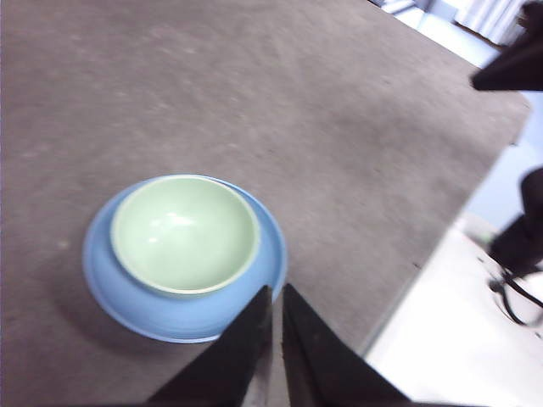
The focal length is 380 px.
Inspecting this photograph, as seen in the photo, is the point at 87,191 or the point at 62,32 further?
the point at 62,32

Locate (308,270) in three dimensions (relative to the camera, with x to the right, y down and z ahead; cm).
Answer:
(3.5, 7.7, 44.4)

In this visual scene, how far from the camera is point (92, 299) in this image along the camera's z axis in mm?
368

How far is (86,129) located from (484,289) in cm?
54.3

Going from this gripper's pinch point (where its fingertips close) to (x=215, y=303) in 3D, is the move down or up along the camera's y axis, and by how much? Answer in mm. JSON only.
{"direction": "down", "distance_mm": 71}

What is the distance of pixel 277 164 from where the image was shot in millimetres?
540

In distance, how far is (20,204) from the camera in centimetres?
41.2

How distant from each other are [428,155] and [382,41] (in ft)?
1.163

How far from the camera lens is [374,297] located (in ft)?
1.450

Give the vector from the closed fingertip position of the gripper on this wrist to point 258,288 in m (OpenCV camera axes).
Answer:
(-0.022, 0.060, 0.285)

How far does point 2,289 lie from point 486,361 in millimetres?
493

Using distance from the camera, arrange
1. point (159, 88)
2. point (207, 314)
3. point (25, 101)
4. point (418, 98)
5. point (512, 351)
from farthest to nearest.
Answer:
point (418, 98)
point (159, 88)
point (25, 101)
point (512, 351)
point (207, 314)

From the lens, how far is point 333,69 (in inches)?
28.97

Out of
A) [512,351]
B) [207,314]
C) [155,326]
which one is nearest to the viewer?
[155,326]

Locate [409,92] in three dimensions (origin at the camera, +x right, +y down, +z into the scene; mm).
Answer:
(254, -216, 748)

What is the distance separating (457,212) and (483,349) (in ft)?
0.677

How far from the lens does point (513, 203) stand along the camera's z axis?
61.3 cm

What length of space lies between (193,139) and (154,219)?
160 millimetres

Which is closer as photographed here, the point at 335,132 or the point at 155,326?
the point at 155,326

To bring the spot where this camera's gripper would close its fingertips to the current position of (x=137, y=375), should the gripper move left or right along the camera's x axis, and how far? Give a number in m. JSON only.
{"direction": "left", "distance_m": 0.124}

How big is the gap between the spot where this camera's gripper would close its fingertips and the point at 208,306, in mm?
279

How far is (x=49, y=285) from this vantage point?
0.367 meters

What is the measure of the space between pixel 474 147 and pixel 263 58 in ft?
1.340

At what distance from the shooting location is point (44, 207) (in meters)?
0.416

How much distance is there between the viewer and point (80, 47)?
60.1 cm

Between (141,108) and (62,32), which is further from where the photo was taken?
(62,32)

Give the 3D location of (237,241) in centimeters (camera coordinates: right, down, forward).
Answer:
(-4.4, 4.1, 41.9)
